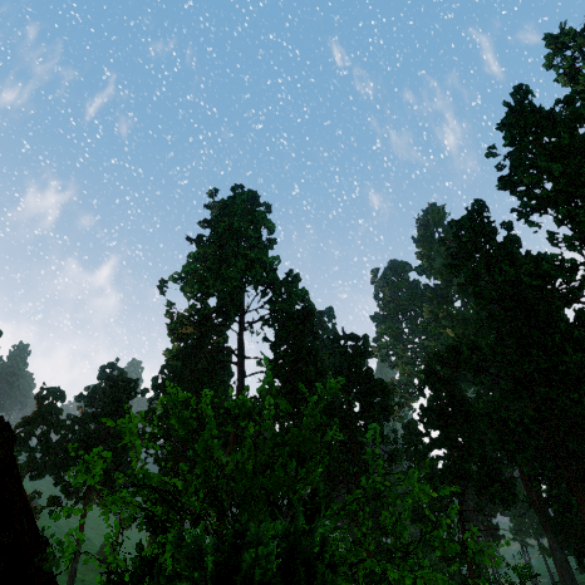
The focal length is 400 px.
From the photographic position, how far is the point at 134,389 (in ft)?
169

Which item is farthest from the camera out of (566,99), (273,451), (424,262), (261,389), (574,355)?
(424,262)

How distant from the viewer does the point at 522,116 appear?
39074mm

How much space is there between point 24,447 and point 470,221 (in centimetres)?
6027

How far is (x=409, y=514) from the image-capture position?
30.4 ft

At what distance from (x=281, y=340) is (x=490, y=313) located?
20.0m

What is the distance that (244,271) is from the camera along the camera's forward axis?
1810 inches

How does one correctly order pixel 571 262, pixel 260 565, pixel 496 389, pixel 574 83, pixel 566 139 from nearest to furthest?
pixel 260 565 → pixel 566 139 → pixel 571 262 → pixel 574 83 → pixel 496 389

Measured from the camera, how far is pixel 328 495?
1939cm

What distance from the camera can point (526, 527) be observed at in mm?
78121

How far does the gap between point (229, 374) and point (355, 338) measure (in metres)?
20.7

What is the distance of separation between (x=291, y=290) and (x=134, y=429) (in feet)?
128

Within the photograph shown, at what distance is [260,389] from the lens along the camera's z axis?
10.1 m

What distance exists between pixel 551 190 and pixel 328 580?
38.6 meters

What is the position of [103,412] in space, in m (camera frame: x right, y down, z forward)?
(-22.63, 14.22, 47.61)

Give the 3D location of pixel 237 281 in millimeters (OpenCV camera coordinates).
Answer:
(-6588, -1346, 47409)

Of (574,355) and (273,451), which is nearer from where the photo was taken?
(273,451)

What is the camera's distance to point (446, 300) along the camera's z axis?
3037 inches

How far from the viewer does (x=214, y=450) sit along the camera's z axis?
857cm

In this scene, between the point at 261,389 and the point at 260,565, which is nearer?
the point at 260,565

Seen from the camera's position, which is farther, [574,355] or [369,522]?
[574,355]

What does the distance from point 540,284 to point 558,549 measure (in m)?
31.3

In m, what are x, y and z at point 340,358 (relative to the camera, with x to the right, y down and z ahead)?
(5.32, 7.33, 46.45)
